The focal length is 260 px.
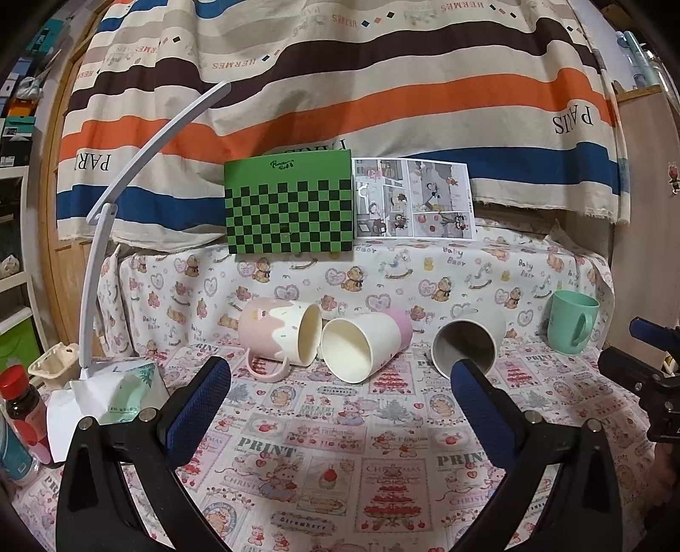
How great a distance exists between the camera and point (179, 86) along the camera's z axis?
0.278m

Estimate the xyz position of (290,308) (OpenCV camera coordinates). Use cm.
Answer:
(-5.8, 2.9, 31.2)

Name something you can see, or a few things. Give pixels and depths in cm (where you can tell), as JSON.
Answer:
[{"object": "pink band", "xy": [401, 328]}, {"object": "mint green mug", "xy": [572, 323]}, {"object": "white desk lamp", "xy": [103, 236]}, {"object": "grey cup", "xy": [468, 340], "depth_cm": 34.6}, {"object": "green checkered box", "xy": [289, 208], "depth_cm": 32.1}, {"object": "pink-and-cream mug", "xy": [281, 331], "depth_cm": 29.7}]

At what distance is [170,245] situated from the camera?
0.377m

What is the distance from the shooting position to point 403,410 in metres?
0.243

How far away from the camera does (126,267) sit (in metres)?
0.382

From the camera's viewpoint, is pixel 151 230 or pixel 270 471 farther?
pixel 151 230

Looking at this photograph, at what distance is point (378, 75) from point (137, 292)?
0.611 m

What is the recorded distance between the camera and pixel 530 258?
332 mm

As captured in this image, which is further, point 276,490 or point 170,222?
point 170,222

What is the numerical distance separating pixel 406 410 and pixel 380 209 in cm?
32.3

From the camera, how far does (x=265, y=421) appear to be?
22.6 centimetres

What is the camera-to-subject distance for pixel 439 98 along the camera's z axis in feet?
1.235

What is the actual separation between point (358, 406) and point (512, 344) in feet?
0.928

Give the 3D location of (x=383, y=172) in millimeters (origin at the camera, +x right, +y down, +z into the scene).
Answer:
(81, -201, 438)

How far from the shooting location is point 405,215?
432mm

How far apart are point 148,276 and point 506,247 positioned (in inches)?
25.09

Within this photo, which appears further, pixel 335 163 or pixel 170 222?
pixel 170 222
